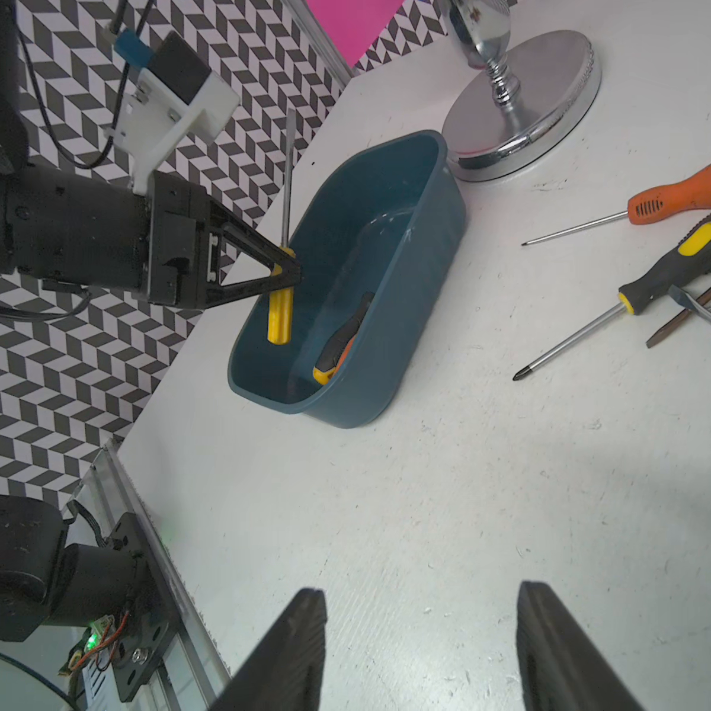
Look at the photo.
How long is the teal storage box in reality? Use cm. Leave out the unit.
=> 23.2
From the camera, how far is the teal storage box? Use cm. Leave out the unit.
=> 40.5
